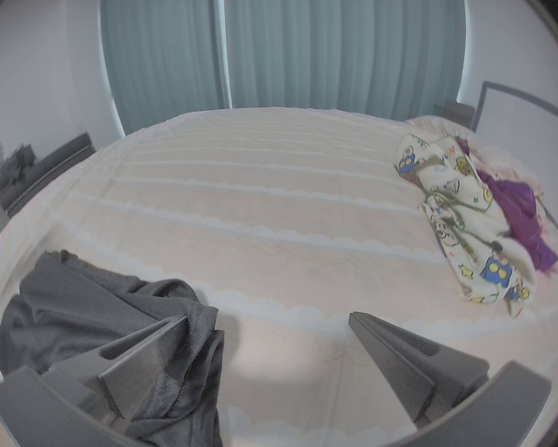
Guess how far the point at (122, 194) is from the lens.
around 24.4 cm
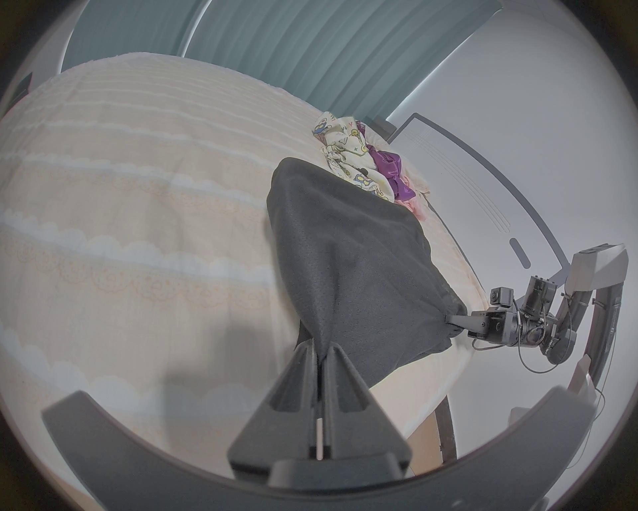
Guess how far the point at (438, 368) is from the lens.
around 16.8 cm
